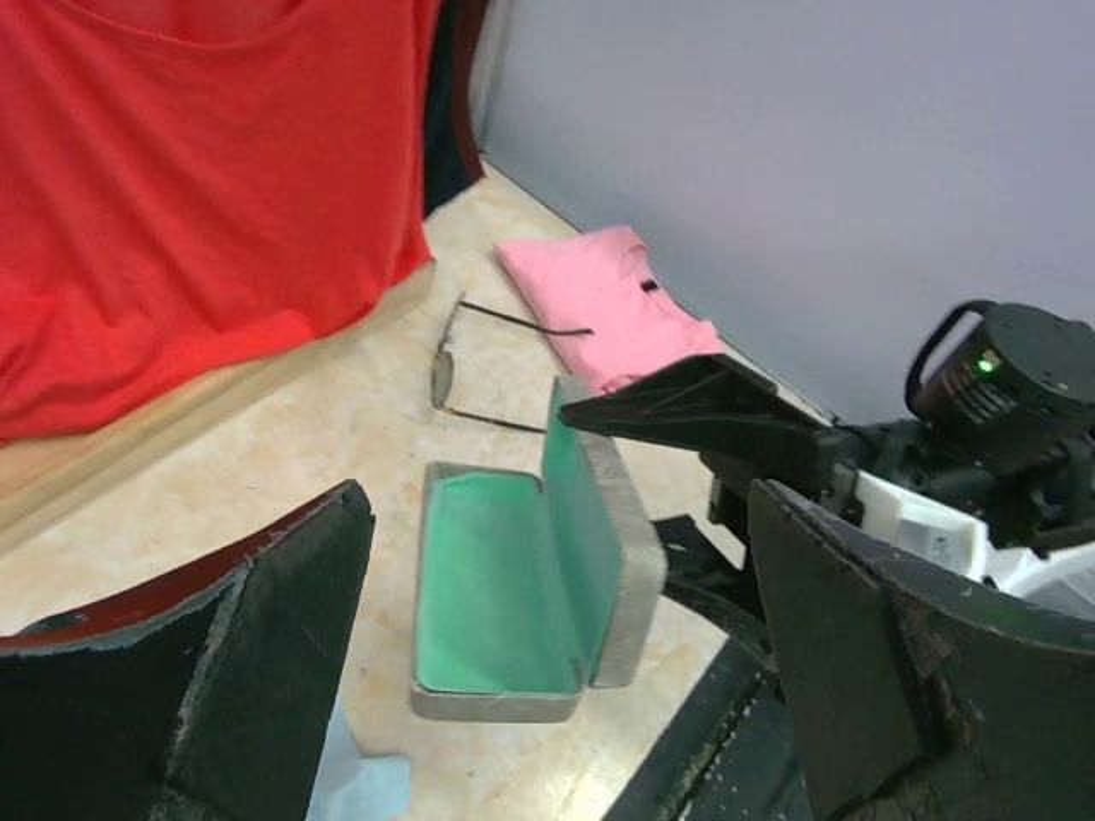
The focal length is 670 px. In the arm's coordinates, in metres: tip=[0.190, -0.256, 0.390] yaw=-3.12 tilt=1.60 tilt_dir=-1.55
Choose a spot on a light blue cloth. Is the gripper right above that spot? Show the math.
Light blue cloth: at (355, 787)
Spot straight below the gripper: (468, 697)
Gap right in the image ≈ -0.039 m
Gap up in the image ≈ 0.015 m (as if seen from straight overhead; perspective puts the point's pixel below the landing spot)
Image right, in the arm's axes = (cos(yaw), sin(yaw)) = (cos(-3.12), sin(-3.12)) = (-1.000, -0.022)
Image up, in the arm's axes = (-sin(yaw), cos(yaw)) = (0.022, -1.000)
Move = gap right × image right + gap up × image up = -0.039 × (-1.000, -0.022) + 0.015 × (0.022, -1.000) = (0.039, -0.014) m
Target = tip + move = (0.190, -0.256) + (0.039, -0.014) = (0.229, -0.270) m
Length of the move = √(0.039² + (-0.014)²) = 0.041 m
Lined up (within 0.02 m)? 0.041 ≥ 0.02, so no
